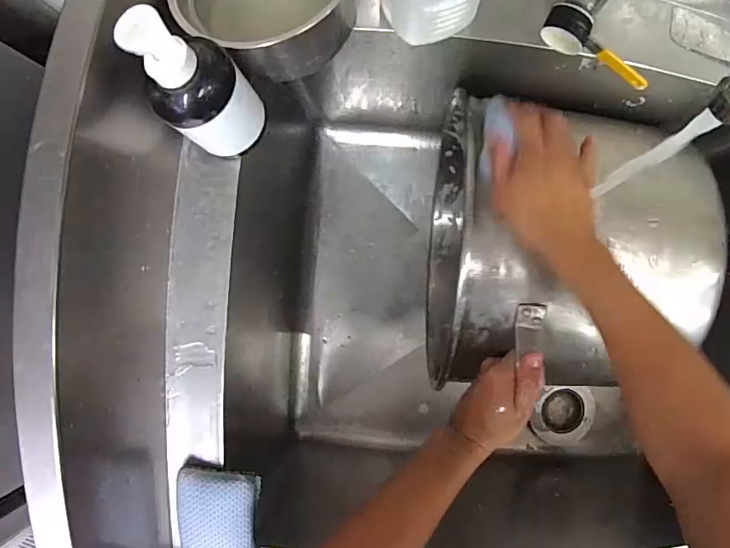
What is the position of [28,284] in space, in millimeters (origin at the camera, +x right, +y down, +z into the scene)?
(-219, 6, 287)

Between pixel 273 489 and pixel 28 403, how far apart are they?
53.8cm

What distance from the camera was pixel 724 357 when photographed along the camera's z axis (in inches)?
23.01

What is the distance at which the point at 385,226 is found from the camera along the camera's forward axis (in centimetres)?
82.6

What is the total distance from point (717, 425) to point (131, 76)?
0.494m

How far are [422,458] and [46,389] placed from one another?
12.86 inches

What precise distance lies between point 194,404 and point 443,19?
410 mm

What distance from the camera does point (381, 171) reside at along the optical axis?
2.678 ft

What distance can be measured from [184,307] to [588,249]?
0.359m

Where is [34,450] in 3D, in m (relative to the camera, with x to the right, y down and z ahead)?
(-0.228, 0.117, 0.288)

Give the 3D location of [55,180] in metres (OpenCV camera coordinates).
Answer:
(-0.199, -0.059, 0.288)

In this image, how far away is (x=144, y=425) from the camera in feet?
1.433

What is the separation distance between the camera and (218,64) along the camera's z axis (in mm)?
341

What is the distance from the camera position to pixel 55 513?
0.288m

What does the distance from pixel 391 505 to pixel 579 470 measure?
0.498m

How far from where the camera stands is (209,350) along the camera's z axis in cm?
46.3

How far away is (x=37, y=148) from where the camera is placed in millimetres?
285

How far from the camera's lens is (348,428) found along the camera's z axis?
805 mm
